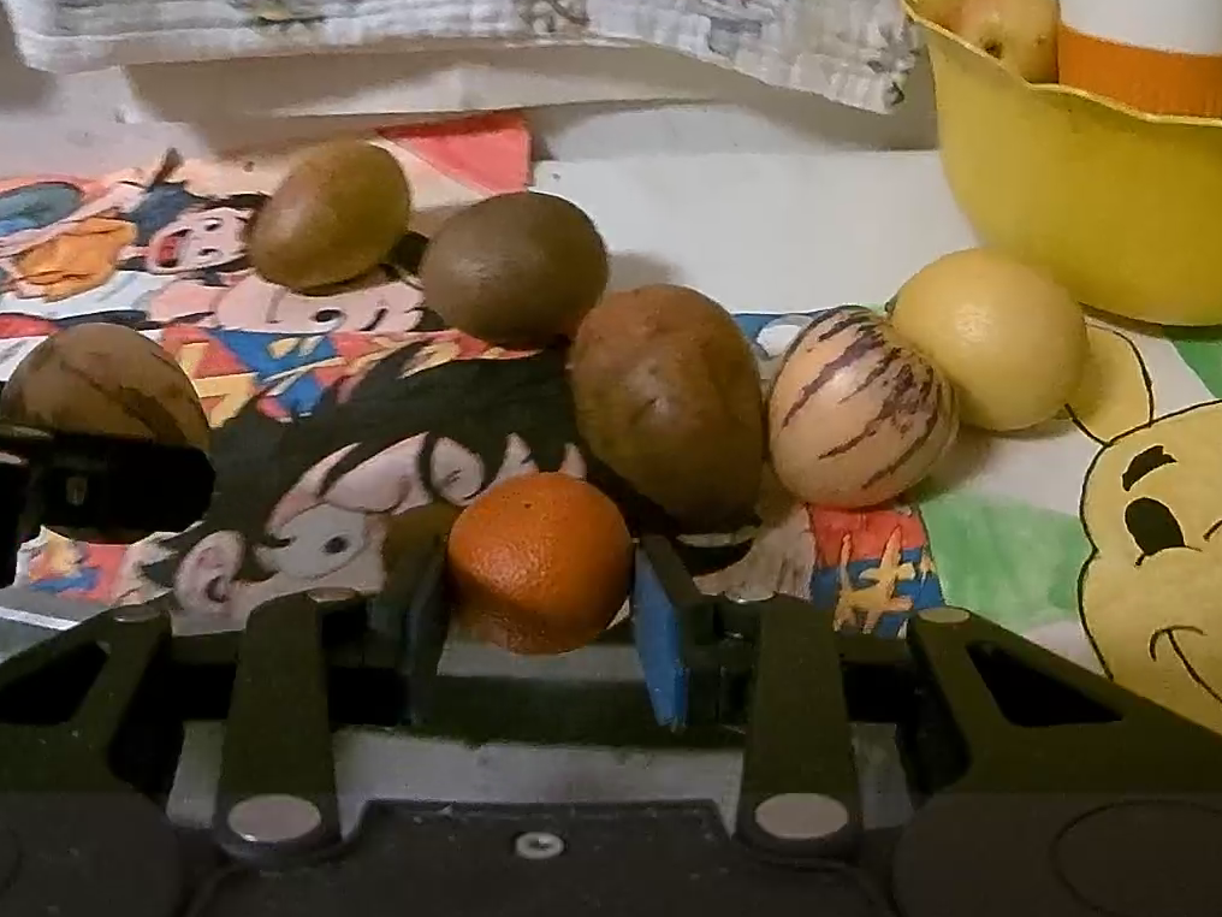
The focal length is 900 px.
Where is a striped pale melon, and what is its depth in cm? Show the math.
Location: (860, 412)
Opposite edges: (785, 487), (915, 350)
Span in the image = sqrt((915 - 785)^2 + (487 - 350)^2) = 189 px
Real span ≈ 4.8 cm
Depth = focal length * real span / span in the image = 900 * 4.8 / 189 = 22.9 cm
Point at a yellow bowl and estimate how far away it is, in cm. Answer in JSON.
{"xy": [1174, 222], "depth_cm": 23.5}
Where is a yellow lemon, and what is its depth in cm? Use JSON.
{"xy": [994, 324], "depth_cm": 22.8}
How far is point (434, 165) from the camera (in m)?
0.438
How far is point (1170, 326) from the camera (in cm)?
28.4
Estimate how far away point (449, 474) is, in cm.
26.5
